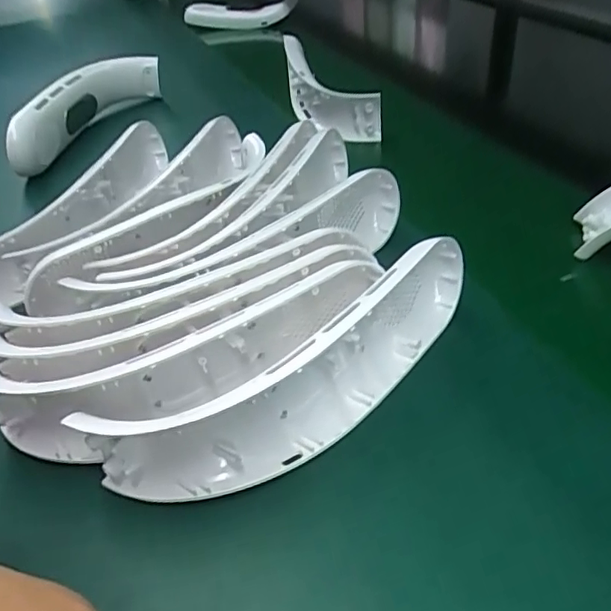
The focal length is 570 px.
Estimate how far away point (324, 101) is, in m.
0.53
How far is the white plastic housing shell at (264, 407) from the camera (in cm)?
25.8
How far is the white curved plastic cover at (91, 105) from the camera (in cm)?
56.0
